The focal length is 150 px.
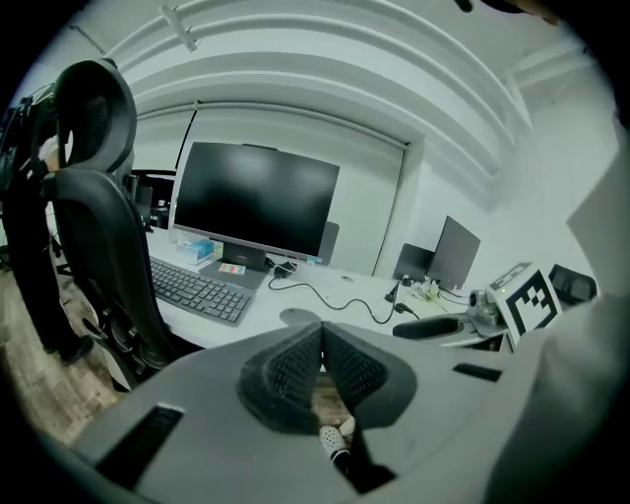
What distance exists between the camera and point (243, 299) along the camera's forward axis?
0.334 m

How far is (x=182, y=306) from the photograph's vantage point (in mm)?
249

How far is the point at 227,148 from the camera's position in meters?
0.394

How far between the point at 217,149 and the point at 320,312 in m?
0.628

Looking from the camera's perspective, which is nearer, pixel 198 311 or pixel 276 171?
pixel 198 311

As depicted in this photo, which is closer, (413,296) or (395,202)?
(413,296)

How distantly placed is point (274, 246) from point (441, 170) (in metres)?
1.239

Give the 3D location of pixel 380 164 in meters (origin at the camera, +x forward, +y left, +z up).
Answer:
(0.976, -0.474, 0.641)

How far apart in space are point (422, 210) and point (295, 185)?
880 mm

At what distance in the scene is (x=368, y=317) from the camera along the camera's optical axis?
17.03 inches

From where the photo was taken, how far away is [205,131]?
0.805 meters

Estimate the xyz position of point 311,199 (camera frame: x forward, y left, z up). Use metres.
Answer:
(0.452, 0.017, 0.160)

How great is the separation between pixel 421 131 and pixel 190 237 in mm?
1474

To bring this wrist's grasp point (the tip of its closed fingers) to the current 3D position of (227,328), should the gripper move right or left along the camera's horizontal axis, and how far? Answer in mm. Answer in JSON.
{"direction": "left", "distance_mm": 192}

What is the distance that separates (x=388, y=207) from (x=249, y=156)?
0.997 meters

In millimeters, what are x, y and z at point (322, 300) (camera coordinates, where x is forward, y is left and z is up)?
(474, -17, -166)

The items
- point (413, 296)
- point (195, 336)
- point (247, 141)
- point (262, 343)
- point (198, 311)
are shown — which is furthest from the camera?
point (247, 141)

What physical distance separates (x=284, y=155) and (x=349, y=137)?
793 mm

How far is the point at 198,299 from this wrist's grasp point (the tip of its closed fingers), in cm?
33.4

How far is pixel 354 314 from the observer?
0.435 metres

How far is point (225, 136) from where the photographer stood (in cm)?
83.7

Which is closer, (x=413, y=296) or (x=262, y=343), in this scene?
(x=262, y=343)

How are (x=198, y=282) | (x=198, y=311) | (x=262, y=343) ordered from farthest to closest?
(x=198, y=282)
(x=198, y=311)
(x=262, y=343)

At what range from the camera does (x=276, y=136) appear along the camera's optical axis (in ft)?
2.875

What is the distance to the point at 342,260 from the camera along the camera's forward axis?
3.648 feet

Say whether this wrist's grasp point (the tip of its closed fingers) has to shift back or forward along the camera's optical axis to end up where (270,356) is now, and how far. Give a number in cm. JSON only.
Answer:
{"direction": "back", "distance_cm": 5.5}

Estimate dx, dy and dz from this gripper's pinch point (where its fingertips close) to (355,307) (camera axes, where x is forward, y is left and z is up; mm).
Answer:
(369, -124, -142)
